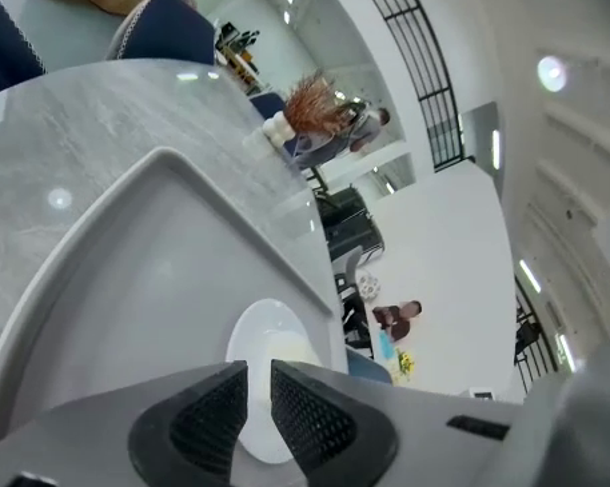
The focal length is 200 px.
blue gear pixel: Not found
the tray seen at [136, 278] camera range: 10 centimeters
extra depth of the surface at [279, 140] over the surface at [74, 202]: 54 centimeters
